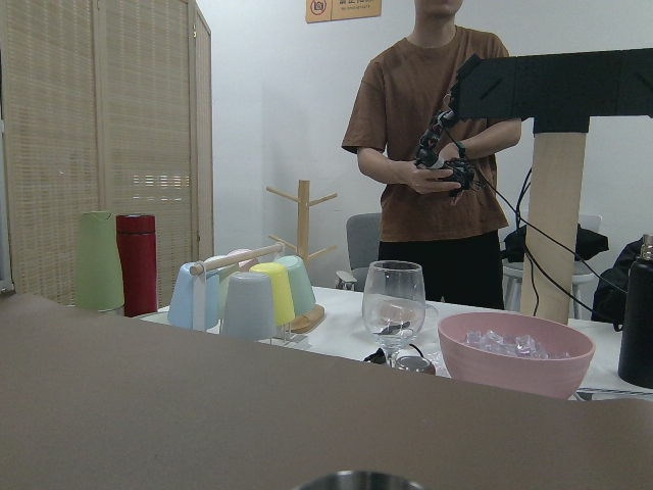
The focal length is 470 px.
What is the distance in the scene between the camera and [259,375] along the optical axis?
469 mm

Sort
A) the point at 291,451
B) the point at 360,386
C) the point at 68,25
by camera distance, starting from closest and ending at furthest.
the point at 291,451, the point at 360,386, the point at 68,25

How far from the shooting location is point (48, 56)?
126.1cm

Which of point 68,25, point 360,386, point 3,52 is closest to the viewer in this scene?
point 360,386

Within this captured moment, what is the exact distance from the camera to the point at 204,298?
65.3 centimetres

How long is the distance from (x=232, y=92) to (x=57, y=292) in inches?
64.85

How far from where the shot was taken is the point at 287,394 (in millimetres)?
428

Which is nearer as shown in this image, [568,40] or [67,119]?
[67,119]

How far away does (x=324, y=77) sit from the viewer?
97.36 inches

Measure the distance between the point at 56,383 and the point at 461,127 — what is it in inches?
49.27

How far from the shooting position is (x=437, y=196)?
1.42 metres

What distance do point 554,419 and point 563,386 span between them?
19.7 cm

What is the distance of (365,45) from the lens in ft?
7.81

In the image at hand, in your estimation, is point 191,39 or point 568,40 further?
point 568,40

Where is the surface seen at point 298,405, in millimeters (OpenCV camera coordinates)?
(-25, 136, 409)

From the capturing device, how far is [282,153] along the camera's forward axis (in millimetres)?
2615

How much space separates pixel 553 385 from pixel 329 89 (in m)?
2.17

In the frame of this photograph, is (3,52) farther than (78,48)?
No

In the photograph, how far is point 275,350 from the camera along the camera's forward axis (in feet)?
1.75

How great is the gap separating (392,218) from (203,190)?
907 millimetres

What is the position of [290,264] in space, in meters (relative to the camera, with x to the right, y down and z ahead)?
(-0.059, 0.027, 0.757)

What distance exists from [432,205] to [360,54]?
1.30 meters

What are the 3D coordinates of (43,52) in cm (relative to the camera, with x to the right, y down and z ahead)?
(-74.7, -51.4, 124.4)
